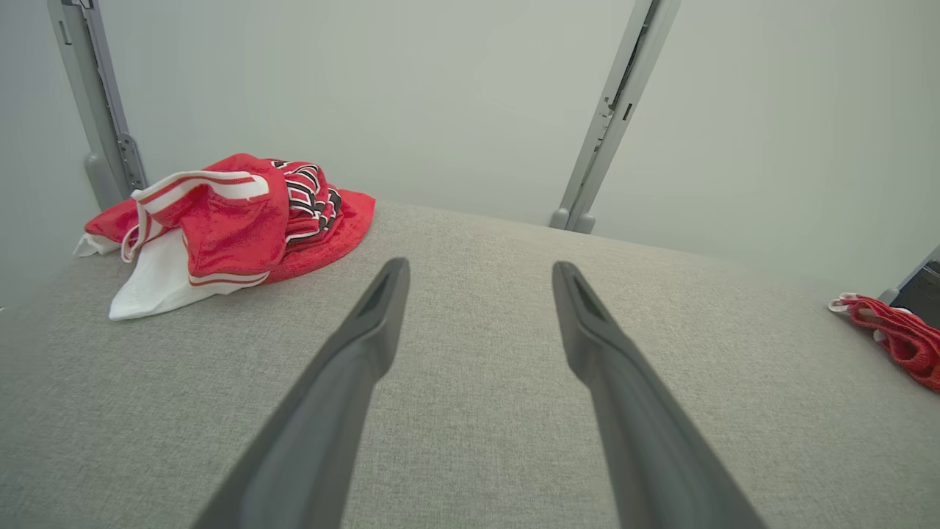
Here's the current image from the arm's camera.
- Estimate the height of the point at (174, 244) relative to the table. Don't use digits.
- Three centimetres.
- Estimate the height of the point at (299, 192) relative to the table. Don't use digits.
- Six centimetres.
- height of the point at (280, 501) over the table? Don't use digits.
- Sixteen centimetres.
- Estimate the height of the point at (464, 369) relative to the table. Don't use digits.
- Zero centimetres.
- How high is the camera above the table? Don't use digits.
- Twenty-three centimetres.
